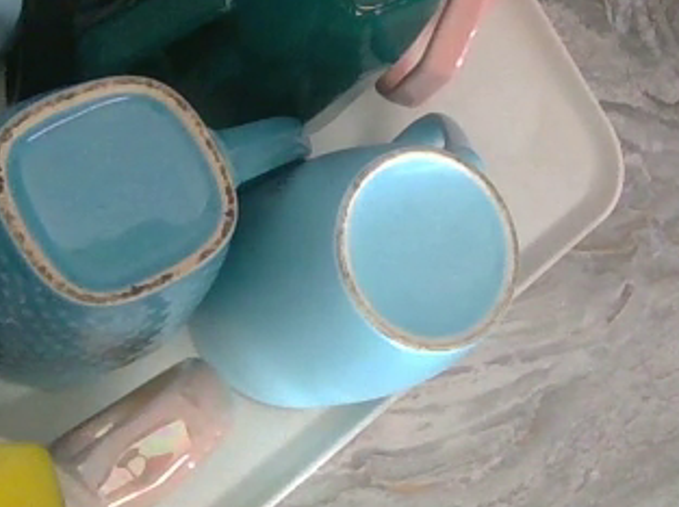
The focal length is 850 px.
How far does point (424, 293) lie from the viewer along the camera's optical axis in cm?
23.0

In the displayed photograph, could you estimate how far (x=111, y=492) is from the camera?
0.642 ft

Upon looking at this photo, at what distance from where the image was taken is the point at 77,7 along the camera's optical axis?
0.840ft

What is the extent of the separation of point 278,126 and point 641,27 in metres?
0.257

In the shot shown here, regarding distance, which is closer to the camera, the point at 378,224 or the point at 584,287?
the point at 378,224

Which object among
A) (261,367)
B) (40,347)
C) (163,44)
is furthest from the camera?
(261,367)

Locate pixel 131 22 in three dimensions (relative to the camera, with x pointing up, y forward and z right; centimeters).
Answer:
(6.6, 24.9, -5.9)

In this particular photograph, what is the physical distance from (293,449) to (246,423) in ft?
0.066

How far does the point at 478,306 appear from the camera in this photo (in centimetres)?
23.6

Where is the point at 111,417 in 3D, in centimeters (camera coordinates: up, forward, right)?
(-3.7, 20.9, -5.1)

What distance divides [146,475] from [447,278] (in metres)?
0.089

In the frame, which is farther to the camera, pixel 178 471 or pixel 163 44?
pixel 163 44

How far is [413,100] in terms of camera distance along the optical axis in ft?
1.073

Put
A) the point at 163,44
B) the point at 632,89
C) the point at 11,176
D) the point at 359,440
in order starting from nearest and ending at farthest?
the point at 11,176
the point at 163,44
the point at 359,440
the point at 632,89

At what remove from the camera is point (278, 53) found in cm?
25.1

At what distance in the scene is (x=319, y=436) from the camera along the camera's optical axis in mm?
320

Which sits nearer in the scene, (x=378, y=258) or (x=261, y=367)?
(x=378, y=258)

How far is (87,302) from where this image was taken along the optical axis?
197 millimetres

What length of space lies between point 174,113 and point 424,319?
0.270ft

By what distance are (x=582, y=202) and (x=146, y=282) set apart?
24.4 cm

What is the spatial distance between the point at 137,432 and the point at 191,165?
62mm

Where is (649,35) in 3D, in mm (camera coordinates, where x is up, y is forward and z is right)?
(116, 430, 165)

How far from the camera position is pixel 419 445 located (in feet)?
1.116
